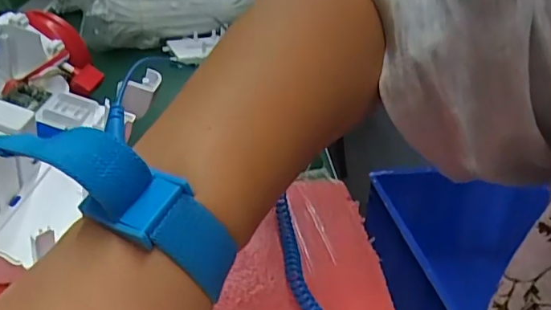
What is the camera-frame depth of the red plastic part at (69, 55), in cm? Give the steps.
Edges: (6, 81), (102, 80)
Physical size across the line of sight ≈ 8.1 cm
Apparent size = √((102 - 6)² + (81 - 80)²) = 96 px
Focal length ≈ 510 px
Distance from the camera = focal length · physical size / apparent size = 510 · 8.1 / 96 = 43.0 cm
